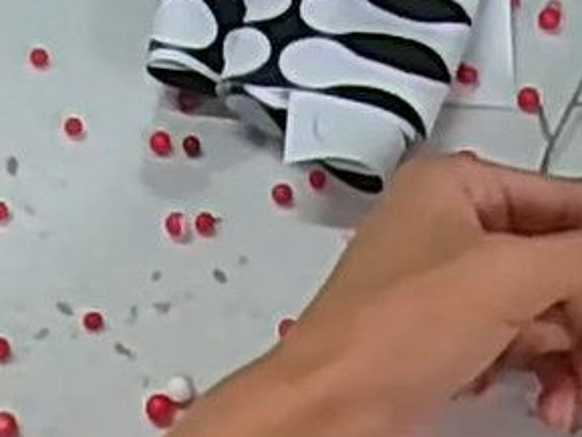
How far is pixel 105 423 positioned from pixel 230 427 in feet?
0.255

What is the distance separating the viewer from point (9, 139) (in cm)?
48.4

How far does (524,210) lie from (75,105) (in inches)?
6.69

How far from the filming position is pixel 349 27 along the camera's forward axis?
1.608 ft

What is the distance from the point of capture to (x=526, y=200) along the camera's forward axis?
0.412 meters

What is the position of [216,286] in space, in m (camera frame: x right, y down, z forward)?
(-0.024, 0.022, 0.453)

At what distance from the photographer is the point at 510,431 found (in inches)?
16.76

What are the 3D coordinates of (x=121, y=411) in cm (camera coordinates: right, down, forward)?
(-5.1, 5.8, 42.5)

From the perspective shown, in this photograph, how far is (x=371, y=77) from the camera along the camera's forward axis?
0.470 meters

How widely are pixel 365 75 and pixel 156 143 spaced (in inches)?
2.99

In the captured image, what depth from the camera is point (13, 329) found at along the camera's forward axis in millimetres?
440

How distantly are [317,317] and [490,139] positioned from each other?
5.14 inches

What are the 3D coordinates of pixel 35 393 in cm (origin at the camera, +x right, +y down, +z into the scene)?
(-7.8, 5.3, 42.8)

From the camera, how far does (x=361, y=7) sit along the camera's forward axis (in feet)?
1.632

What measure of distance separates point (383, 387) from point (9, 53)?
0.216 m

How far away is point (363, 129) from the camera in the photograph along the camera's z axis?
18.10 inches

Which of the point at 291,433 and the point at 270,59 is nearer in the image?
the point at 291,433

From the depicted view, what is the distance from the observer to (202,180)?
0.478m

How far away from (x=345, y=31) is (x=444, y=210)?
0.376 feet
